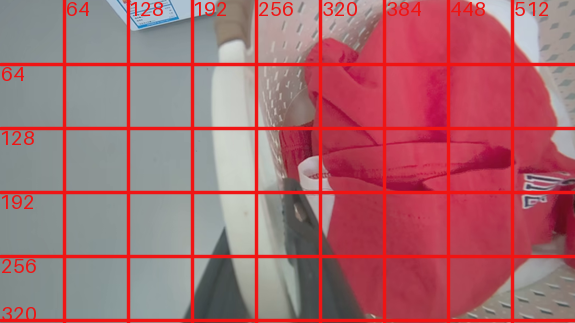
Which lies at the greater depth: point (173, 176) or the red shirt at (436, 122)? Point (173, 176)
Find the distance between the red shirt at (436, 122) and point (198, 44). Approx. 420 millimeters
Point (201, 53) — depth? Approx. 457 millimeters
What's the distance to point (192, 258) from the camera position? Approx. 413 millimeters
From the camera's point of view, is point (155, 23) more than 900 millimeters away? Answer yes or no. No
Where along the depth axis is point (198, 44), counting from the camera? Approx. 458 millimeters
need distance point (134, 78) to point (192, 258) Approx. 323 millimeters
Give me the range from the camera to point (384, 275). Approx. 159 millimeters
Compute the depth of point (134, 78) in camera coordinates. Approx. 449 millimeters
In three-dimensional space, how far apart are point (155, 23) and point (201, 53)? Approx. 93 millimeters
